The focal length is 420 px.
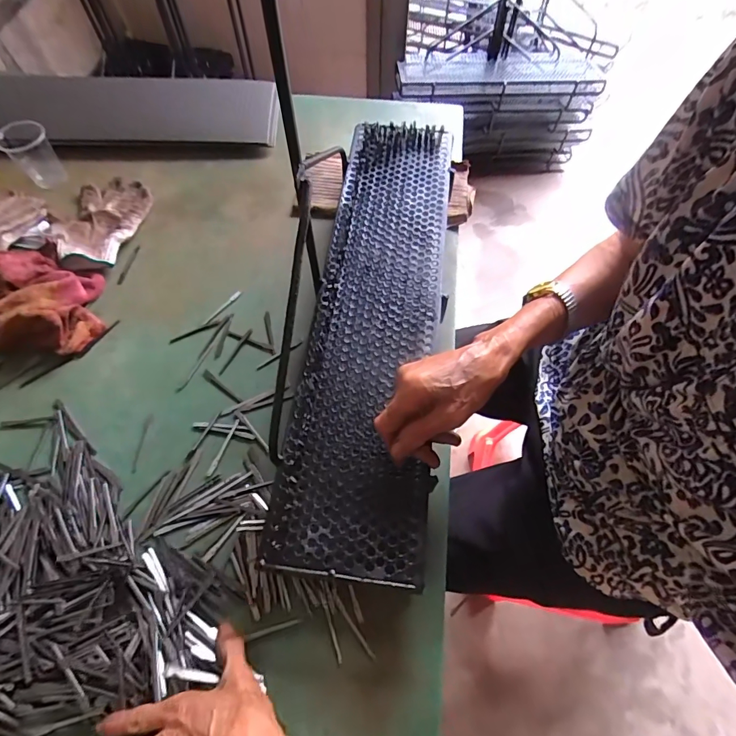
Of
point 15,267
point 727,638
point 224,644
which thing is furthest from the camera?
point 15,267

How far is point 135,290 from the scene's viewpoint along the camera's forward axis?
1.937ft

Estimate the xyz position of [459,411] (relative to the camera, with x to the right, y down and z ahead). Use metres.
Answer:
(0.077, 0.037, 0.355)

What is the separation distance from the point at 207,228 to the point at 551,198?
1.36 m

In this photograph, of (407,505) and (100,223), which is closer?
(407,505)

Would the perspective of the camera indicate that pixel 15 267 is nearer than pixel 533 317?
No

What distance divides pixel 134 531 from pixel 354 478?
237 mm

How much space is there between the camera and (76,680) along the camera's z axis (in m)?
0.37

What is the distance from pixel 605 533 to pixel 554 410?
13.8 centimetres

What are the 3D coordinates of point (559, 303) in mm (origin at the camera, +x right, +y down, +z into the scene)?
(180, -61, 398)

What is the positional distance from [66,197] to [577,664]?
128.1 centimetres

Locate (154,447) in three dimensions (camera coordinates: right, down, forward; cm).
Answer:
(-24.3, 9.1, 48.0)

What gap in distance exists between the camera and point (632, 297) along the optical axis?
0.34 m

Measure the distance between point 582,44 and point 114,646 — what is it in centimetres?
209.9

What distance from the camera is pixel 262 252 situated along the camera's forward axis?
636 millimetres

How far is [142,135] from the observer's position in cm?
90.1

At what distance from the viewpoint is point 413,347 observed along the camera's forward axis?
46.2cm

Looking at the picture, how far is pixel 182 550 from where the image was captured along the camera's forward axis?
426 mm

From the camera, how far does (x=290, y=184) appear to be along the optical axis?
65.5cm

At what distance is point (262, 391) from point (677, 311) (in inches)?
16.07

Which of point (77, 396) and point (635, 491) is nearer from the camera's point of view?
point (635, 491)

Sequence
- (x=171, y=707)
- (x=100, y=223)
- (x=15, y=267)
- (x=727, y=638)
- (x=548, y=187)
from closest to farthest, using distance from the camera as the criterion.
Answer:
1. (x=727, y=638)
2. (x=171, y=707)
3. (x=15, y=267)
4. (x=100, y=223)
5. (x=548, y=187)

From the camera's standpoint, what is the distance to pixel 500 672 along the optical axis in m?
0.87
